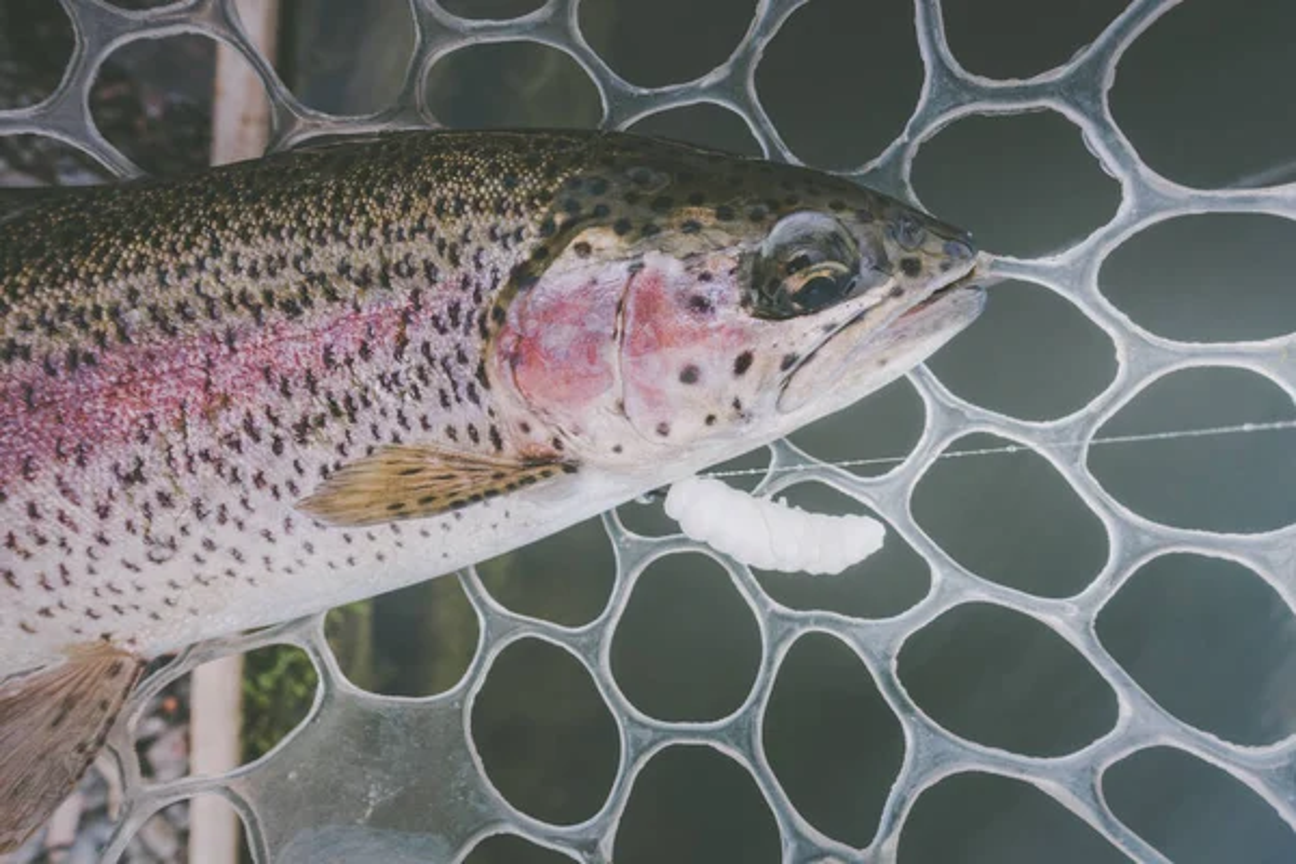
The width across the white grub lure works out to 0.4 inches.
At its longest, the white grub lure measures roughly 1.3 inches.
